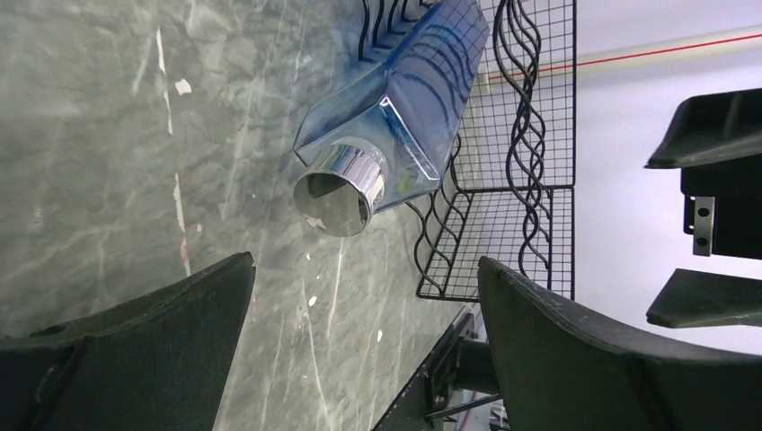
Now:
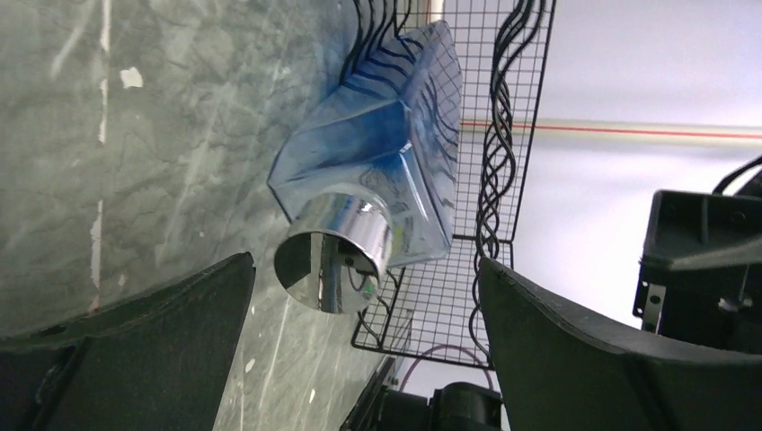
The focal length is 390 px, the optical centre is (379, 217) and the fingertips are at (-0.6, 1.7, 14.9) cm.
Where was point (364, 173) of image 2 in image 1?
[360, 127]
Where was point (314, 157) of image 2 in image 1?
[324, 121]
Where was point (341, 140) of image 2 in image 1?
[342, 104]
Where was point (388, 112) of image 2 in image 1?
[374, 74]
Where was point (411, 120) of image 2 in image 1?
[390, 77]
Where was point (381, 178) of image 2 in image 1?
[372, 128]
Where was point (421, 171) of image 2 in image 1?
[403, 118]
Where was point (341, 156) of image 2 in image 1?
[341, 116]
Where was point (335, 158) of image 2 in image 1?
[337, 118]
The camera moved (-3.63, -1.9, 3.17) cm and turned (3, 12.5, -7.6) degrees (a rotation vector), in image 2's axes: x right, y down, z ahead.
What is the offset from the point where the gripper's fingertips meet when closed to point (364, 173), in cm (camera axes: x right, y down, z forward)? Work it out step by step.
In image 1: (360, 127)
Lens distortion: small
Corrected for the turn = (360, 127) rotated by (-3, -12.5, 7.6) degrees = (285, 138)
Parallax in x = 285 − 364 = -79 px
Pixels from centre = 285 − 379 = -94 px
Depth = (focal length × move right − pixels from centre × move ahead) ÷ parallax = (390 × (-3.63) − (-94) × 3.17) ÷ (-79) = (-1415.7 − (-297.98)) ÷ (-79) = -1117.72 ÷ (-79) = 14.1 cm
Right of the camera = (x − centre x) × depth ÷ focal length = (364 − 379) × 14.1 ÷ 390 = -0.5 cm
Down from the camera = (y − centre y) × depth ÷ focal length = (173 − 217) × 14.1 ÷ 390 = -1.6 cm
Offset = (right, down, depth) − fingertips = (-0.5, -1.6, 14.1) − (-0.6, 1.7, 14.9) = (0.1, -3.3, -0.8) cm
Between the fingers? no
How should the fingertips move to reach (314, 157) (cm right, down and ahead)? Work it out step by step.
In image 1: (324, 121)
Lens distortion: small
Corrected for the turn = (324, 121) rotated by (-3, -12.5, 7.6) degrees = (247, 125)
Parallax in x = 247 − 314 = -67 px
Pixels from centre = 247 − 379 = -132 px
Depth = (focal length × move right − pixels from centre × move ahead) ÷ parallax = (390 × (-3.63) − (-132) × 3.17) ÷ (-67) = (-1415.7 − (-418.44)) ÷ (-67) = -997.26 ÷ (-67) = 14.9 cm
Right of the camera = (x − centre x) × depth ÷ focal length = (314 − 379) × 14.9 ÷ 390 = -2.5 cm
Down from the camera = (y − centre y) × depth ÷ focal length = (157 − 217) × 14.9 ÷ 390 = -2.3 cm
Offset = (right, down, depth) − fingertips = (-2.5, -2.3, 14.9) − (-0.6, 1.7, 14.9) = (-1.9, -4.0, 0.0) cm
Between the fingers? no
